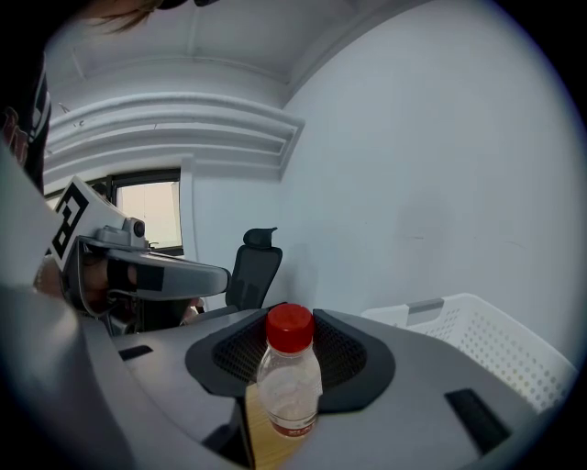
- point 226,145 camera range (m): 1.167
- more remote of point 366,145 and point 202,164: point 202,164
- viewer distance to point 290,225 (m): 1.410
- point 378,286 range from camera (m): 0.698
- point 284,140 camera depth (m): 1.320
- true distance point 290,225 to point 366,145 (m): 0.963
- estimated depth of point 238,220 (m): 1.318
- Euclidean point 378,286–point 238,220 (m): 1.283
